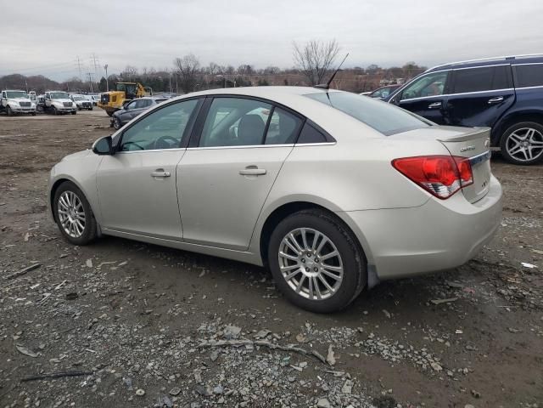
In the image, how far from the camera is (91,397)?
2.35m

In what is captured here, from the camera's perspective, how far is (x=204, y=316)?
3154mm

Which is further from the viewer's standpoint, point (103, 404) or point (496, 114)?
point (496, 114)

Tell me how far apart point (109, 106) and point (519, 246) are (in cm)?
3766

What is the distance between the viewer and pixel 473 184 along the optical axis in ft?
9.52

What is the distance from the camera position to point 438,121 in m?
8.66

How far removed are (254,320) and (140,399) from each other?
984 millimetres

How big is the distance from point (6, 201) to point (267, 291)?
519 centimetres

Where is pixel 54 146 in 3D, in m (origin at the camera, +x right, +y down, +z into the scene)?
(-7.00, -1.85, 14.00)

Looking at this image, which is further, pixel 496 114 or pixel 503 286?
pixel 496 114

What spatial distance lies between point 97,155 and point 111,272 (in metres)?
1.21

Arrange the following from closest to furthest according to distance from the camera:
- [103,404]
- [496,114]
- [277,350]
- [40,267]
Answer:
[103,404]
[277,350]
[40,267]
[496,114]

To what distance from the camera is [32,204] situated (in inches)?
256

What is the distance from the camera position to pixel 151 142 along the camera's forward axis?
13.1ft

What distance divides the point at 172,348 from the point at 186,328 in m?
0.23

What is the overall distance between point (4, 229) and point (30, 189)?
2516mm

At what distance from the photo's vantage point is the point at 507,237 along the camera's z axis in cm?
452

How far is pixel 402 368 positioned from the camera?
8.30ft

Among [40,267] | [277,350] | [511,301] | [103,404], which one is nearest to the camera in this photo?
[103,404]

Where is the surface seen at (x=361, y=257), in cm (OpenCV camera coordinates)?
(59, 36, 286)

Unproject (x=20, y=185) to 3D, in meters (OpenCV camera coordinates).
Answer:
(-4.56, -0.33, 7.89)

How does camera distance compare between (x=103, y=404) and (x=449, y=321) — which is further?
(x=449, y=321)

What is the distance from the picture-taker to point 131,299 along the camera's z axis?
11.3 feet
